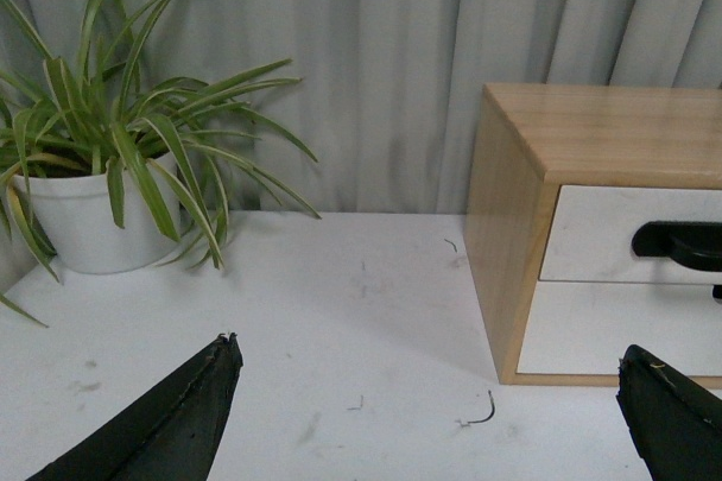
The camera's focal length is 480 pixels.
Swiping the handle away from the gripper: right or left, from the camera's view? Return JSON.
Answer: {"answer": "right"}
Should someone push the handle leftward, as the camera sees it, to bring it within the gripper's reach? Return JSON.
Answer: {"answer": "yes"}
